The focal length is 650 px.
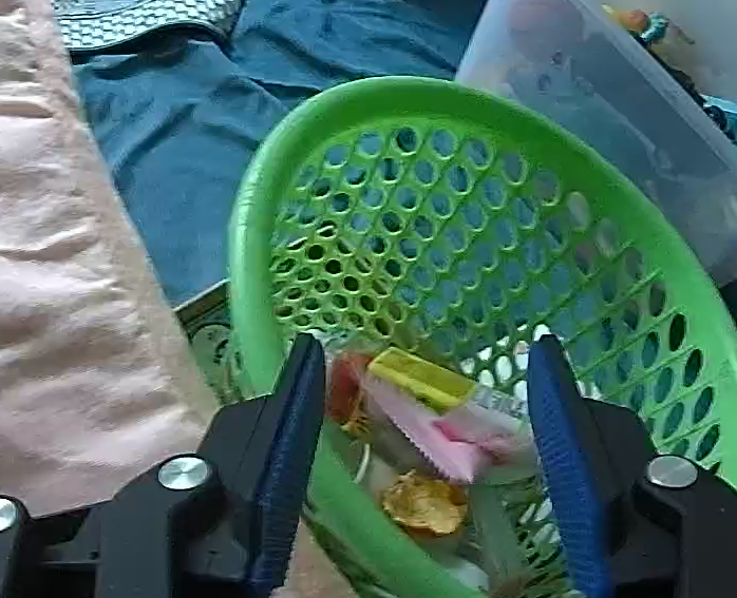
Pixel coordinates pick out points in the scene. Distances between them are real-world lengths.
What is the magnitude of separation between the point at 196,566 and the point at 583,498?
5.0 centimetres

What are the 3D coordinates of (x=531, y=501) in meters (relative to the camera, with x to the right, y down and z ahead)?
(0.096, 0.127, 0.377)

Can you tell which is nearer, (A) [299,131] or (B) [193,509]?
(B) [193,509]

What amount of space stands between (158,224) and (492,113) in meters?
0.358

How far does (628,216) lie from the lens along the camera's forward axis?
0.341 metres

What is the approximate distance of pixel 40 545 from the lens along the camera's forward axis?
7.5cm

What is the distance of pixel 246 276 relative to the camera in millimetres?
194

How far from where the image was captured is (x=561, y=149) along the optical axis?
336 mm

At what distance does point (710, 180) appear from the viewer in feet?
1.721

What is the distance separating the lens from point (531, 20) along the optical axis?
584 mm

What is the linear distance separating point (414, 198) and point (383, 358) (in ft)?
0.325

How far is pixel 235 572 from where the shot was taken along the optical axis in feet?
0.235

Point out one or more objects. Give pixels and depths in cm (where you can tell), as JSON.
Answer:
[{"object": "yellow wrapper", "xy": [420, 380], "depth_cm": 38.5}, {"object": "pink wrapper", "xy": [457, 432], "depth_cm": 36.7}, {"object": "green mesh basket", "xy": [489, 105]}]

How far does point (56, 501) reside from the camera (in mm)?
176

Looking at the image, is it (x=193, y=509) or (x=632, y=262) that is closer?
(x=193, y=509)

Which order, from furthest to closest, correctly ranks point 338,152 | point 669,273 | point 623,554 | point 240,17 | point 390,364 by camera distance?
point 240,17
point 390,364
point 669,273
point 338,152
point 623,554

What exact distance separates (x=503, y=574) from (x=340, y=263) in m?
0.203

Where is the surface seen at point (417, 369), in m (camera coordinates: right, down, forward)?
(0.029, 0.043, 0.393)
